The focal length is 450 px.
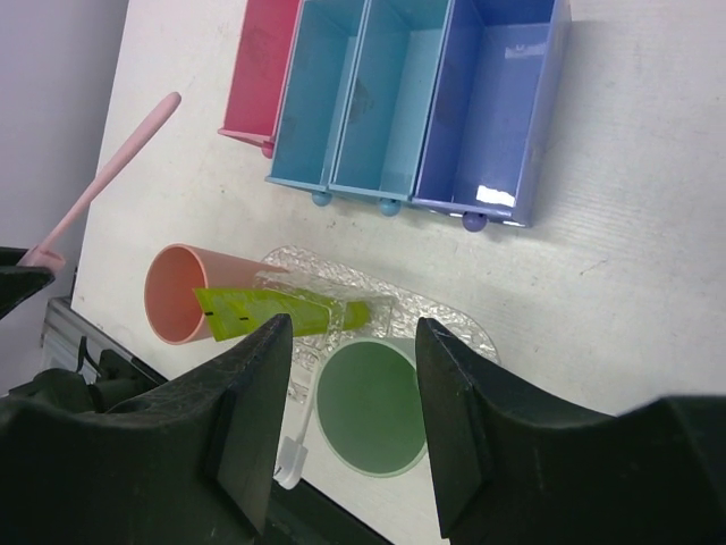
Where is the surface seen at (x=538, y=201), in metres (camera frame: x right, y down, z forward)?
(0.142, -0.055, 0.355)

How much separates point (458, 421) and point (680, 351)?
29.7 centimetres

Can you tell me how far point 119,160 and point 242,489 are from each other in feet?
1.03

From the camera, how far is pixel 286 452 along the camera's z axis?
311mm

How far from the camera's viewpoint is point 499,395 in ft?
0.27

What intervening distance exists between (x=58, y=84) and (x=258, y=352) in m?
0.78

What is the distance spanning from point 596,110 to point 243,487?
1.176 feet

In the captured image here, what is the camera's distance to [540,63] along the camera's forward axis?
13.94 inches

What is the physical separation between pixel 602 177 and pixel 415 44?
0.676 feet

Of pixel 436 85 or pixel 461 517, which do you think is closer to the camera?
pixel 461 517

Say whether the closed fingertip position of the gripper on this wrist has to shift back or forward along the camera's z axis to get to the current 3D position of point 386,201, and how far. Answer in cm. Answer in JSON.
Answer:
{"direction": "forward", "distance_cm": 22.6}

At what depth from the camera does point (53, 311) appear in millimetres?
759

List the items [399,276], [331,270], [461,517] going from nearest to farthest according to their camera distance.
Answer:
1. [461,517]
2. [399,276]
3. [331,270]

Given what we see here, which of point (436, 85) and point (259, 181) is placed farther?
point (259, 181)

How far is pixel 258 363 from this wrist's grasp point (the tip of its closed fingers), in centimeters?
5.4

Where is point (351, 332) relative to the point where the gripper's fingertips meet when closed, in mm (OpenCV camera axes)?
(-6, 41, 287)

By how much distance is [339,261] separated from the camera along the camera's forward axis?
0.45 metres

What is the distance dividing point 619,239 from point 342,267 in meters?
0.24

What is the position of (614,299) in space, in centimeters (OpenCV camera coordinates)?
(18.6, 2.1, 32.6)

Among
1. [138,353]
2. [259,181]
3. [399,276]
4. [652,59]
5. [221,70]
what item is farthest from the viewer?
[138,353]

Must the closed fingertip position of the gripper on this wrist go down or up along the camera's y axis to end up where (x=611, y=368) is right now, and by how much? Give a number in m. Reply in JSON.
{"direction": "down", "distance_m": 0.053}

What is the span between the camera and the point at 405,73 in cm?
41.5

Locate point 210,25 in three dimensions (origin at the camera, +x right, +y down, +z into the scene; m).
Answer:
(-0.194, -0.317, 0.571)

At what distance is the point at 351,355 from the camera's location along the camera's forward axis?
0.31 meters

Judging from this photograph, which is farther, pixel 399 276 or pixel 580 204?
pixel 399 276

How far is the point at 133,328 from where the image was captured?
2.108ft

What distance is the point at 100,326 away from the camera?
2.266ft
